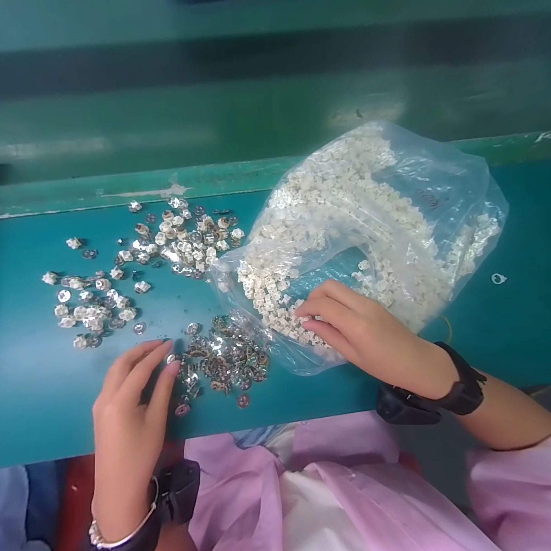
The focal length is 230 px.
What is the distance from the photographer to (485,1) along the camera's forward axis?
42.7cm

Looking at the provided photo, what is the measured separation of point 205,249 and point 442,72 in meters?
0.500

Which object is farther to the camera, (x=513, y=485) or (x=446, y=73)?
(x=446, y=73)

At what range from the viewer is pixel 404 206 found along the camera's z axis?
0.319 m

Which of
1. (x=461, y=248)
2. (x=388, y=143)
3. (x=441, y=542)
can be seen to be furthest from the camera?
(x=388, y=143)

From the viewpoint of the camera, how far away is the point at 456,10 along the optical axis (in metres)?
0.432

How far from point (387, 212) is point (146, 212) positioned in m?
0.333

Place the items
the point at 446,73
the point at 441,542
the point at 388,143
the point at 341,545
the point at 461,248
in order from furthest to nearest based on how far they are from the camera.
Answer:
the point at 446,73 > the point at 388,143 > the point at 461,248 > the point at 341,545 > the point at 441,542

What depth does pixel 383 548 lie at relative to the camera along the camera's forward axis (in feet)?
0.582

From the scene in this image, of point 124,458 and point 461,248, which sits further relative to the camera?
point 461,248

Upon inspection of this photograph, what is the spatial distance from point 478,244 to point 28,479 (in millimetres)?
796

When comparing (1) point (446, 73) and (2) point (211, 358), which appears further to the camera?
(1) point (446, 73)

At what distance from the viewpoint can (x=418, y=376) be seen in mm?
212

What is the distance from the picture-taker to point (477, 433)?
256mm

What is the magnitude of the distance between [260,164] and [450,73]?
368mm

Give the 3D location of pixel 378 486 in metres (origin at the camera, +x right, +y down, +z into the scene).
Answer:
(0.099, 0.204, 0.227)

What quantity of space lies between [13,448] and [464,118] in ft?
2.809

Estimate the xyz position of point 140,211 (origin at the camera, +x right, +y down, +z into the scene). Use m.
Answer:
(-0.188, -0.089, 0.329)

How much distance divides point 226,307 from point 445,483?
0.542m

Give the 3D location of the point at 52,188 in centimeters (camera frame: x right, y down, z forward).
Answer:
(-31.5, -12.3, 33.2)

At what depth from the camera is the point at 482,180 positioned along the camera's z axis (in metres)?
0.277

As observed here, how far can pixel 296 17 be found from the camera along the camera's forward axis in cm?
41.6

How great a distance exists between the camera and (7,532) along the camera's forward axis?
1.203 ft
